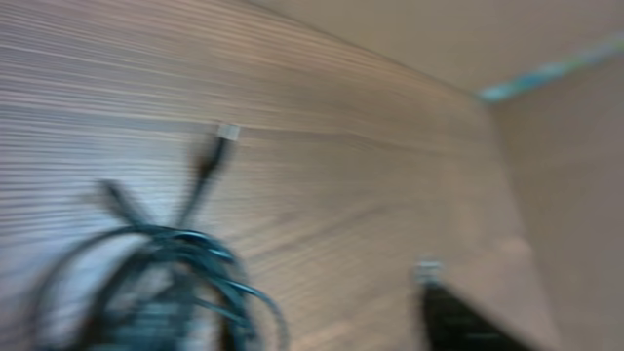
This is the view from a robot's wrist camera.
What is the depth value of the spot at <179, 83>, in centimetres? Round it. From the lens, the spot at <179, 83> is about 29 centimetres away.
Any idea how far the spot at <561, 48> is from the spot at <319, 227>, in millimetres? Going straight from the spot at <561, 48> to the spot at <319, 227> covers 697 millimetres.
